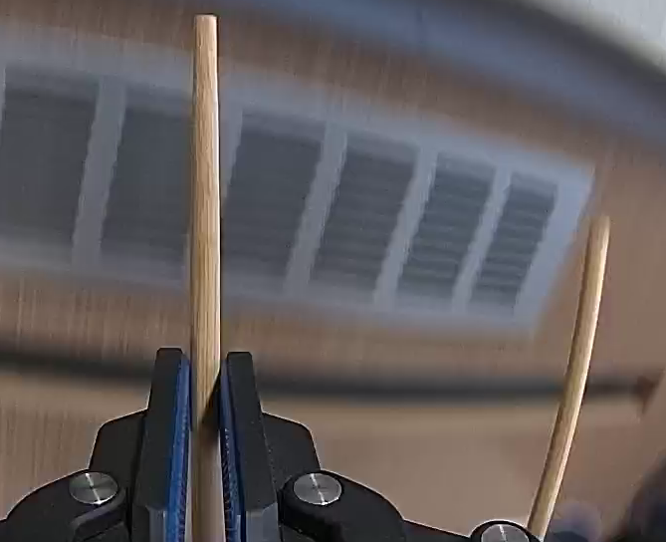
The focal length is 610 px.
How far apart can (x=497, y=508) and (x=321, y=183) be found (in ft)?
0.799

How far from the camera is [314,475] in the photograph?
0.088 metres

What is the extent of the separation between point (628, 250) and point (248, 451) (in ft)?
0.829

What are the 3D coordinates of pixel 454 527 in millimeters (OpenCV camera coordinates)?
(76, 149, 334)

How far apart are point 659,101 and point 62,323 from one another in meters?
0.271

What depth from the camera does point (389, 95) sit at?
20.1cm

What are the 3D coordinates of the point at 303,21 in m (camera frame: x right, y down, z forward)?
(-0.007, -0.077, 0.179)

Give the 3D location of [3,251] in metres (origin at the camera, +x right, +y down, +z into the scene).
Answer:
(-0.105, -0.005, 0.176)

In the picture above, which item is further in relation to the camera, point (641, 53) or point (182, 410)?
point (641, 53)

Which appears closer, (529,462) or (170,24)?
(170,24)

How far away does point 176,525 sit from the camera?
0.078m

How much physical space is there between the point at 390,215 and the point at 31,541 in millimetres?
175

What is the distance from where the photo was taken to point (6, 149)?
16.2 centimetres

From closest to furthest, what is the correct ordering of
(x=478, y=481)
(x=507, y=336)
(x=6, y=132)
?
1. (x=6, y=132)
2. (x=507, y=336)
3. (x=478, y=481)

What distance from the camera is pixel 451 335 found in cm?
26.0

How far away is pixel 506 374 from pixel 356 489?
21.8 centimetres

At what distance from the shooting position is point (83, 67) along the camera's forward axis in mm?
160

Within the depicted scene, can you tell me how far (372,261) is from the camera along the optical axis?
228 mm

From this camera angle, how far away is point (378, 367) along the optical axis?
25.3 cm

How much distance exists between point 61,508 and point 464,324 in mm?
208

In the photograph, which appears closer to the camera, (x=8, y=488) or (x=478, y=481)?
(x=8, y=488)

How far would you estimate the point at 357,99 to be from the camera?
19.7 centimetres

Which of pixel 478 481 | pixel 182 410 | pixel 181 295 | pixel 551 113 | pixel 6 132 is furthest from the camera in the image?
pixel 478 481
